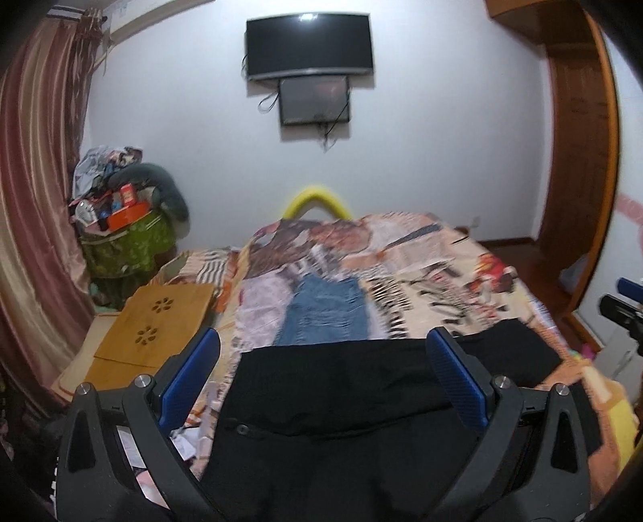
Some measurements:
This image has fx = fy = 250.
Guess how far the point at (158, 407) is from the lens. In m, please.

0.062 meters.

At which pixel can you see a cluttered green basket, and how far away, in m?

(125, 244), 1.072 meters

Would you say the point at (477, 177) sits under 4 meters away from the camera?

Yes.

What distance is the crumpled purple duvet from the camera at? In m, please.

I can't answer that: there isn't a crumpled purple duvet in the photo.

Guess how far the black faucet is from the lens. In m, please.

I can't see the black faucet here.

